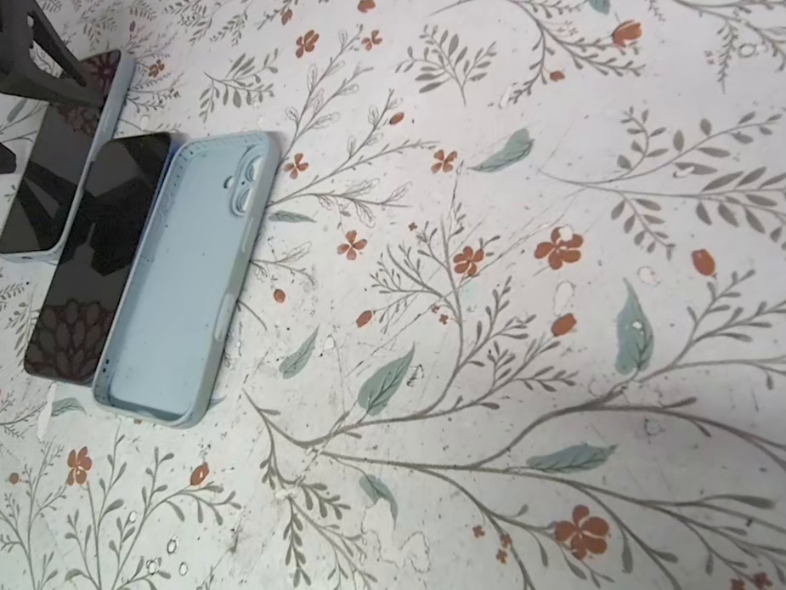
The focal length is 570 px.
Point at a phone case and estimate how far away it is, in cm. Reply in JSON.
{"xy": [162, 354], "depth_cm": 29.4}
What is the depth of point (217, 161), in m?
0.33
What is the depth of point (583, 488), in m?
0.19
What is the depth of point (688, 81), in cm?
21.8
